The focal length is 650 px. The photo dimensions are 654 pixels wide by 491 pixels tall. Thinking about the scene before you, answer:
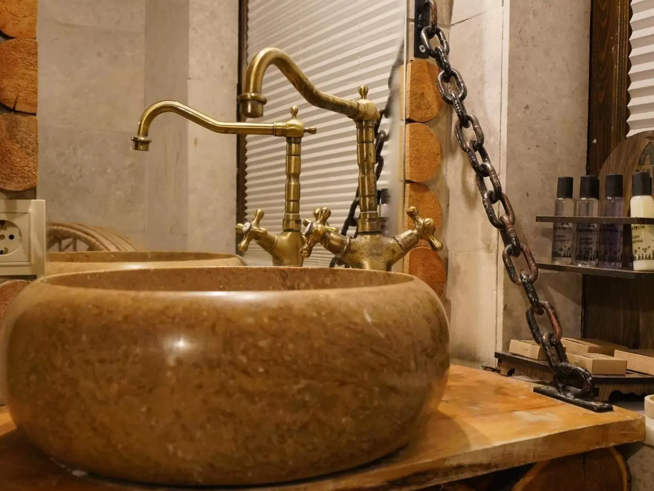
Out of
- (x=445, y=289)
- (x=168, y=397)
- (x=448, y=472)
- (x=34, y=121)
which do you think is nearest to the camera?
(x=168, y=397)

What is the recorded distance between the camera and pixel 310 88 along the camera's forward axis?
92 cm

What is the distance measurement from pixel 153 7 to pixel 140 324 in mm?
869

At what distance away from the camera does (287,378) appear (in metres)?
0.50

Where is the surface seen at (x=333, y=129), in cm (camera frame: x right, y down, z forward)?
(1, -24, 133)

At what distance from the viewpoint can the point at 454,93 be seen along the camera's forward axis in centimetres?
116

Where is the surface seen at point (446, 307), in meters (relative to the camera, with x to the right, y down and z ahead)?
(0.23, 0.12, 1.24)

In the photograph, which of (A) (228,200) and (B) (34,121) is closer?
(B) (34,121)

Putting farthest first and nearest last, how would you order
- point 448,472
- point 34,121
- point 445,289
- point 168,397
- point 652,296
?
1. point 445,289
2. point 652,296
3. point 34,121
4. point 448,472
5. point 168,397

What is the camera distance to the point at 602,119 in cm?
118

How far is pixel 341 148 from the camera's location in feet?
4.33

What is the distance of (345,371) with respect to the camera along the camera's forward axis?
52 centimetres

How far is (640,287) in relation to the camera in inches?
42.2

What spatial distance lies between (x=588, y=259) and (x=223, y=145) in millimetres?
736

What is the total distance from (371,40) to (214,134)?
367 millimetres

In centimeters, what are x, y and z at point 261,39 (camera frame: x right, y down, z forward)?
(-13, -42, 132)

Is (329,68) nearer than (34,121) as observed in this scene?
No

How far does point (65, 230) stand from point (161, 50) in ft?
1.24

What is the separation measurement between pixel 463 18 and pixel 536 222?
403mm

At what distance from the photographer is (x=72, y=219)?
3.66 ft

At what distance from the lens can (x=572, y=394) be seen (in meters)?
0.91

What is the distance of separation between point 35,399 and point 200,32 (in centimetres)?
94

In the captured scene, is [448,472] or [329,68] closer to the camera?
[448,472]
